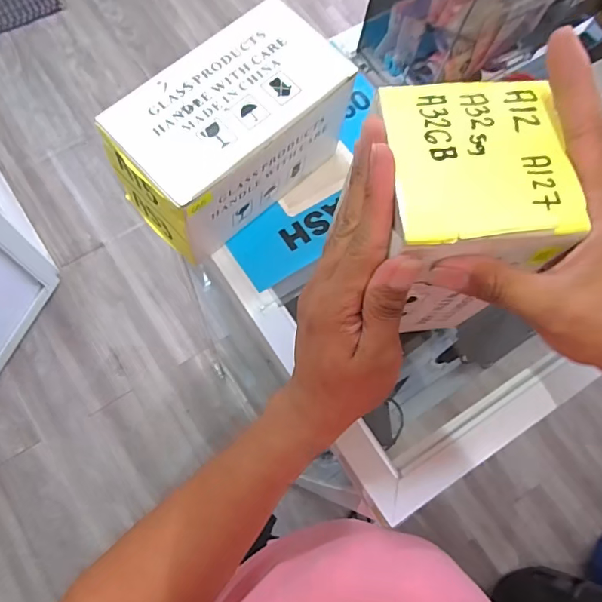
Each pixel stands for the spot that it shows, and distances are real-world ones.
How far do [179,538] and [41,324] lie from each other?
1.296 metres

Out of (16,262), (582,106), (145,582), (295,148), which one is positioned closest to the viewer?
(582,106)

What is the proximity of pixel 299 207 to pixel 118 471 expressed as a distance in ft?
3.920

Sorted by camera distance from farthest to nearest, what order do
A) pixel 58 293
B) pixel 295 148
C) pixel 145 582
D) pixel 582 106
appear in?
pixel 58 293, pixel 295 148, pixel 145 582, pixel 582 106

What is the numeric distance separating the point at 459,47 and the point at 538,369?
0.280 metres

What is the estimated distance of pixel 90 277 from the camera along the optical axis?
143.2 centimetres

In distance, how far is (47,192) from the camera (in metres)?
1.554

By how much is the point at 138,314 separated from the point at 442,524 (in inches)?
42.00

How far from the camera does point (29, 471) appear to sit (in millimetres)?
1231

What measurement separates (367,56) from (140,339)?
1145 millimetres

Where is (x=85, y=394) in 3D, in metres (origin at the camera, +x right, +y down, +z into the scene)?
(-0.659, 0.290, 1.339)

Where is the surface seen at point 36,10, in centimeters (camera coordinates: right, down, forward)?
(-96.7, -104.2, 171.0)

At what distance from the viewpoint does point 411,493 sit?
355 mm

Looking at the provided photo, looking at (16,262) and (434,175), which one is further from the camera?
(16,262)

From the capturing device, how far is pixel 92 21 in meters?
1.744

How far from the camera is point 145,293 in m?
1.438

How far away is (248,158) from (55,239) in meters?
1.421

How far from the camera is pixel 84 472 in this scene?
1274 mm

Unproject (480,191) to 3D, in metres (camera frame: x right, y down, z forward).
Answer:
(0.089, -0.053, 0.246)

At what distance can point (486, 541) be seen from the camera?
50.63 inches

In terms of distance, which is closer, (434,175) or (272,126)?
(434,175)

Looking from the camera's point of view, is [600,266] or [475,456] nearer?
[600,266]

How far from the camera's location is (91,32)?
174.5 centimetres
